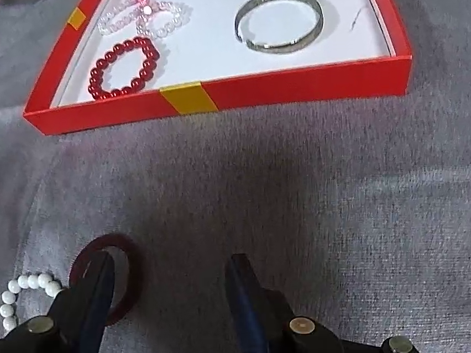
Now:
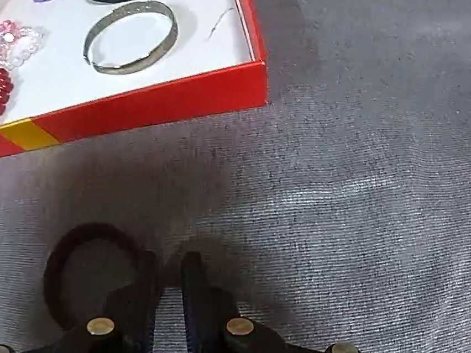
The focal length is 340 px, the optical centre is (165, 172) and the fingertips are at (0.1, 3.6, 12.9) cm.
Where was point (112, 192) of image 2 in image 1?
[275, 157]
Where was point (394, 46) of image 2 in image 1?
out of view
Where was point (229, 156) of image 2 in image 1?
[378, 134]
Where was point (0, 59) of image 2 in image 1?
[141, 29]
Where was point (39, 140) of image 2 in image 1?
[197, 105]
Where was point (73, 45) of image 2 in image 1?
[219, 22]
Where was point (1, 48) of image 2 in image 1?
[140, 19]
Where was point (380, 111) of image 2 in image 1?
out of view
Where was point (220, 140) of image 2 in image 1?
[369, 120]
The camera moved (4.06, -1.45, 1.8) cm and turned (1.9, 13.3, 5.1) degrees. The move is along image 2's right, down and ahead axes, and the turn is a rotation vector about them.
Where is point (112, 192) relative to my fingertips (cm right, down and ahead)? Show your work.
In image 1: (275, 157)
Lens distortion: small
With the camera's turn undone = (275, 157) rotated by (-1.9, -13.3, -5.1) degrees = (191, 163)
Parallax in x = 191 − 112 = 79 px
Pixels from centre = 191 − 165 = 26 px
Depth = (focal length × move right − pixels from centre × move ahead) ÷ parallax = (340 × 4.06 − 26 × 1.8) ÷ 79 = (1380.4 − 46.8) ÷ 79 = 1333.6 ÷ 79 = 16.9 cm
Right of the camera = (x − centre x) × depth ÷ focal length = (112 − 165) × 16.9 ÷ 340 = -2.6 cm
Down from the camera = (y − centre y) × depth ÷ focal length = (192 − 172) × 16.9 ÷ 340 = 1.0 cm
From the fingertips = (right, down, depth) − fingertips = (-2.6, 1.0, 16.9) − (0.1, 3.6, 12.9) = (-2.7, -2.6, 4.0) cm
Between the fingers? no
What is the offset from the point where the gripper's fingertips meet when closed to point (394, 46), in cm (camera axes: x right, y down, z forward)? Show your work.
In image 1: out of view, so can't triangulate
Depth ≈ 15.5 cm
Right of the camera ≈ 13.3 cm
Down from the camera ≈ -7.4 cm
From the fingertips = (right, down, depth) − fingertips = (13.3, -7.4, 15.5) − (0.1, 3.6, 12.9) = (13.2, -11.0, 2.6) cm
Between the fingers? no
